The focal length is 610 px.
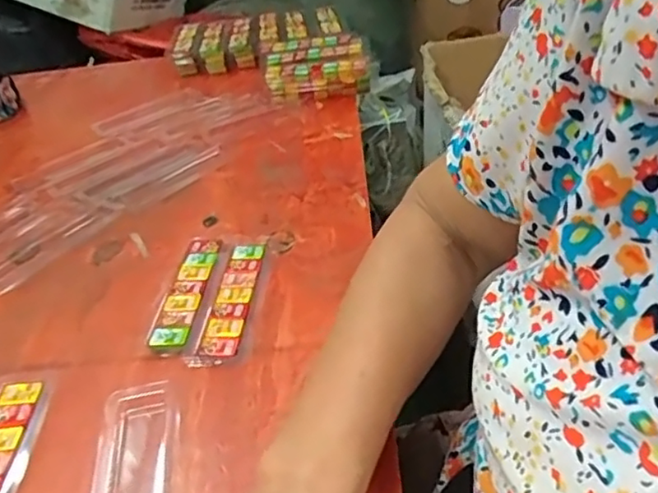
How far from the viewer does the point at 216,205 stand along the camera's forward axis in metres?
0.562

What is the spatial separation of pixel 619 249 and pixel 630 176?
0.085ft

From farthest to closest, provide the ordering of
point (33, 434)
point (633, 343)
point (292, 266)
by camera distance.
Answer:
1. point (292, 266)
2. point (33, 434)
3. point (633, 343)

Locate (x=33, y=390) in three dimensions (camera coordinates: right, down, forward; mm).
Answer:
(-192, 94, 393)

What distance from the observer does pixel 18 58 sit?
1.075 m

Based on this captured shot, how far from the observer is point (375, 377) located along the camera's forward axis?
0.303m

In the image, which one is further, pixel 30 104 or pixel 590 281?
pixel 30 104

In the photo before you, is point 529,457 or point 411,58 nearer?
point 529,457

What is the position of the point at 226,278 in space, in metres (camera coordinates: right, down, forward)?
(-0.078, 0.024, 0.465)

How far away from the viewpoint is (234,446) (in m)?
0.355

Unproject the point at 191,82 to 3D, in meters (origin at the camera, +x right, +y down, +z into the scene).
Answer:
(-0.179, -0.213, 0.787)

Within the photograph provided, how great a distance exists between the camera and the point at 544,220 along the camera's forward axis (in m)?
0.272

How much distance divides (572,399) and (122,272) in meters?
0.381

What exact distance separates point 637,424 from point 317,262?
30.6 centimetres

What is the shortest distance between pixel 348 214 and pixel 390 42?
0.954m

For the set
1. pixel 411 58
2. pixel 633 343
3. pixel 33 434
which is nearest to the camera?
pixel 633 343

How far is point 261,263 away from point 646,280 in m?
0.314

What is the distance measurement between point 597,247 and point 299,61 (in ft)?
1.879

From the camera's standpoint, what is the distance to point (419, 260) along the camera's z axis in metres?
0.355

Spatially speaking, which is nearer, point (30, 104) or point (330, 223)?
point (330, 223)

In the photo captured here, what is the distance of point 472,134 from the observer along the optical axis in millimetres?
320

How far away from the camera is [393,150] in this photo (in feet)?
3.462

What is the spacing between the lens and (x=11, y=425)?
1.229 feet
